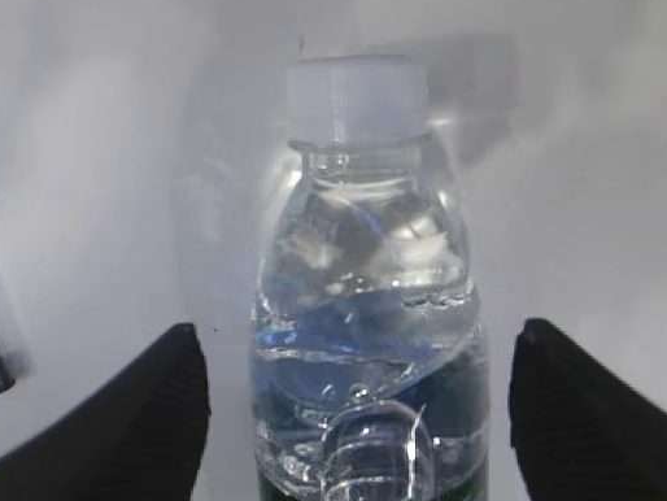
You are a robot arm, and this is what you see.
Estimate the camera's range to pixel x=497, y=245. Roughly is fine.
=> around 19 cm
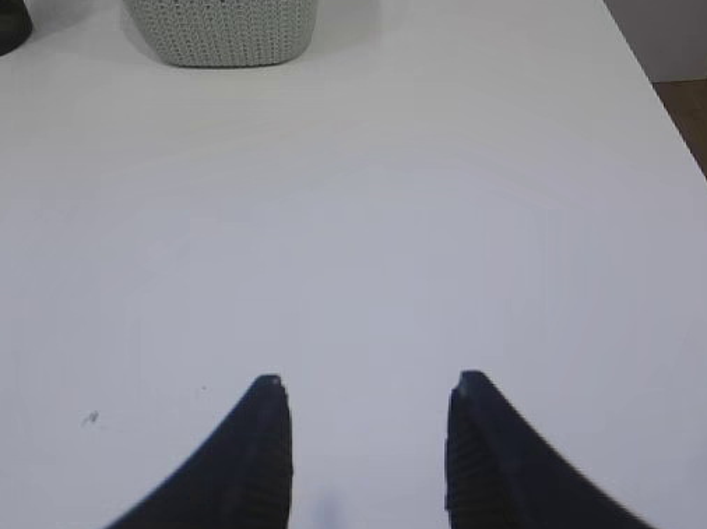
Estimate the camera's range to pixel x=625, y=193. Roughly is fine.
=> around 45 cm
